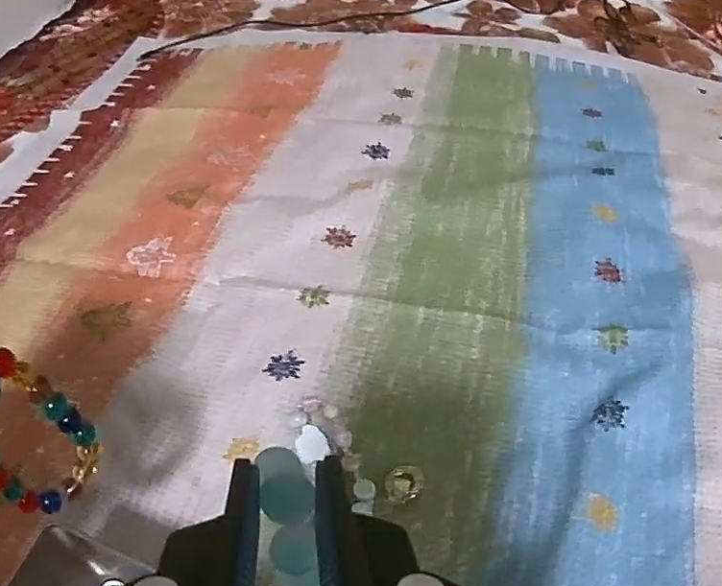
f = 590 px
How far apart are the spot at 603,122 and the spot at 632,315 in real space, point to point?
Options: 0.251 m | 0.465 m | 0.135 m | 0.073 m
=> 0.251 m
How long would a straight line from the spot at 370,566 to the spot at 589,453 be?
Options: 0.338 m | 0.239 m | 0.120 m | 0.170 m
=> 0.239 m
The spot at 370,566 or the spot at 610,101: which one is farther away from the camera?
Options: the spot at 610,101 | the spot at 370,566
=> the spot at 610,101
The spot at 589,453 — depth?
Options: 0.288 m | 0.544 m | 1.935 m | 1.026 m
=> 0.288 m
